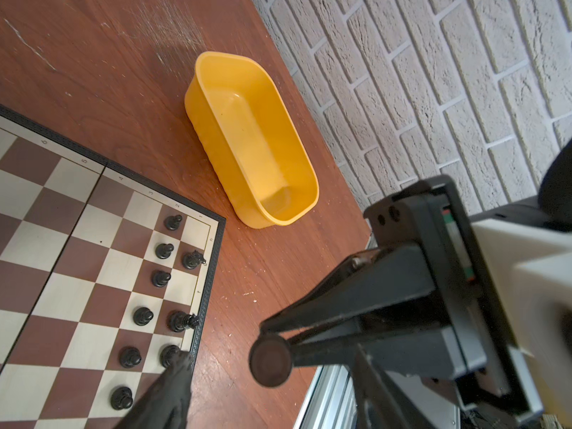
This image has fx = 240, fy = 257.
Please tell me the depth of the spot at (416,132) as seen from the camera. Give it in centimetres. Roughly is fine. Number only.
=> 59
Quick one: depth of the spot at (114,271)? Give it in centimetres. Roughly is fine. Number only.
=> 22
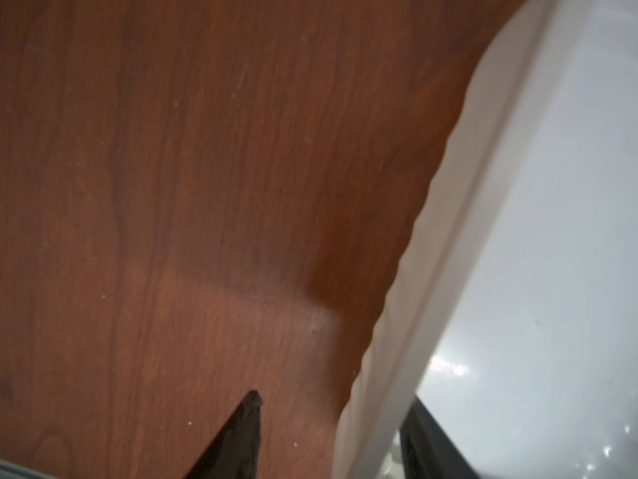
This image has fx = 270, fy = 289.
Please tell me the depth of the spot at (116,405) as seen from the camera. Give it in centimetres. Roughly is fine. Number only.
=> 15
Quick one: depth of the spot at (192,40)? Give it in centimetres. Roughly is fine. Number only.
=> 11
